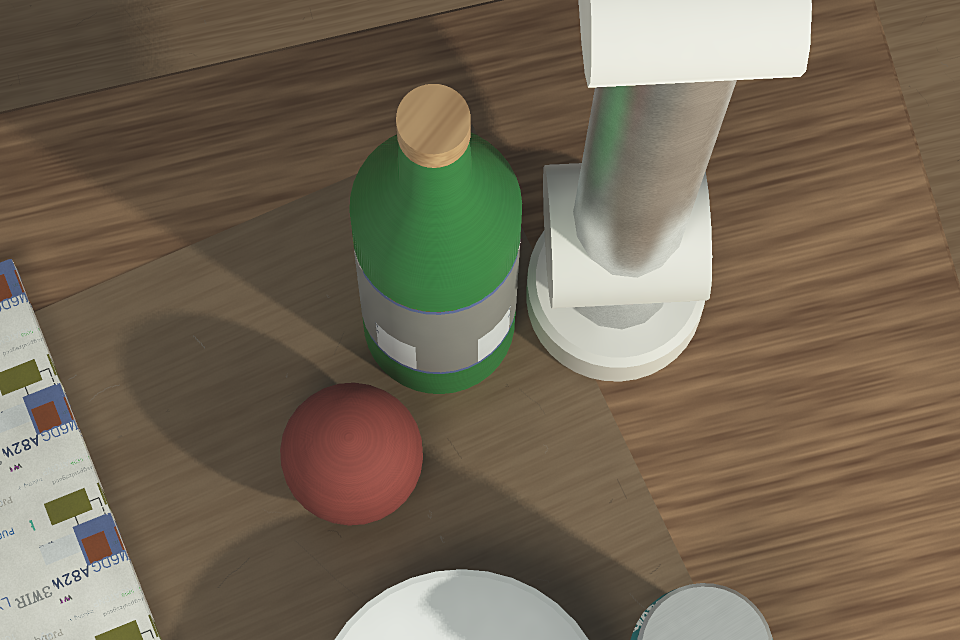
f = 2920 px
1. For this image, determine the depth of pixel [824, 359]. No need to be exact.
5 ft.
2. For this photo, is pixel [767, 83] or the bottle @ [436, 247] closer to the camera?
The bottle @ [436, 247].
3. What depth would a depth sensor at the camera report for the ball @ [351, 454]? No need to be exact.
5 ft.
